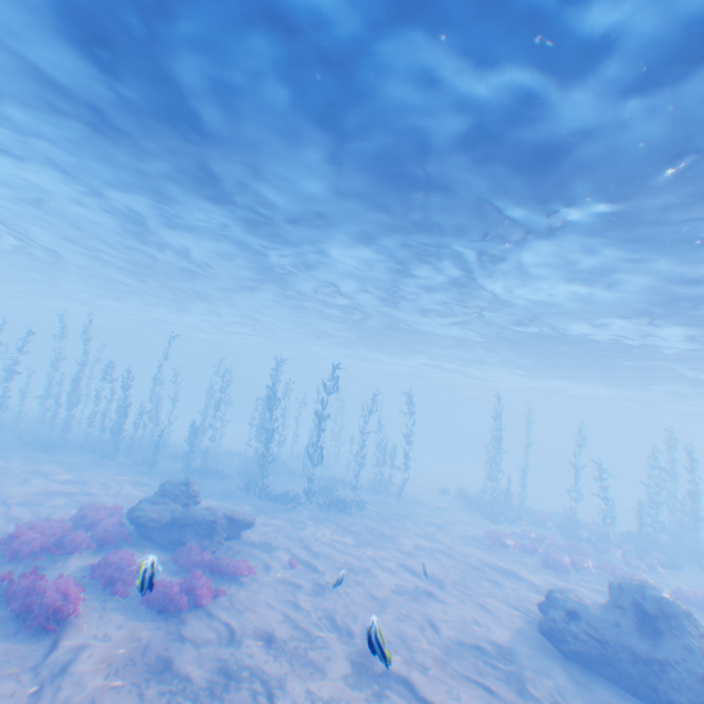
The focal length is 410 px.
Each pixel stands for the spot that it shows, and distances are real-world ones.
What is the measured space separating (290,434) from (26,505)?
5239cm

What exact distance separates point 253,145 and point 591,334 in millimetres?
23671

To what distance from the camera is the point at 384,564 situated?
1605 cm

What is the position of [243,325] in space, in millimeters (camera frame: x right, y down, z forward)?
(-12594, -3230, 46343)

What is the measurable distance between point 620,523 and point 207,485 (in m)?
35.2

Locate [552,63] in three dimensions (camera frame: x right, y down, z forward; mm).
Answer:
(3905, -5683, 7956)

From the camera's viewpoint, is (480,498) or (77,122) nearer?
(77,122)

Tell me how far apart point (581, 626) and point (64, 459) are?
80.5 ft

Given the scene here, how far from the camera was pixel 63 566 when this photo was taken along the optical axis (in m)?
11.0

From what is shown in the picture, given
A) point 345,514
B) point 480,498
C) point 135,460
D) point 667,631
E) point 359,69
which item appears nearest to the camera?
point 359,69

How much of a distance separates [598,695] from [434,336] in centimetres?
2659

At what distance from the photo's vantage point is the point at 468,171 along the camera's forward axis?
1176 centimetres

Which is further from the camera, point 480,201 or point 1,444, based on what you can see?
point 1,444

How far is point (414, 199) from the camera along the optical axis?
13.7 m

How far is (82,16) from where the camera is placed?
324 inches

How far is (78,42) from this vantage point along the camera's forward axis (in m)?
8.99

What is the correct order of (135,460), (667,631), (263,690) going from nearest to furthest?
(263,690) → (667,631) → (135,460)

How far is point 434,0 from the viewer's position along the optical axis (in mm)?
7012

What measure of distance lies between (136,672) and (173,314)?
44.5 m

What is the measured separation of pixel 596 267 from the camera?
1681cm

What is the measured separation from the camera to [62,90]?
10.7m

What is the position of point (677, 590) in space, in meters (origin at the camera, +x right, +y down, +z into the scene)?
(14.17, 10.34, 19.30)

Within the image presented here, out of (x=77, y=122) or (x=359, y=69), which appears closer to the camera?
(x=359, y=69)
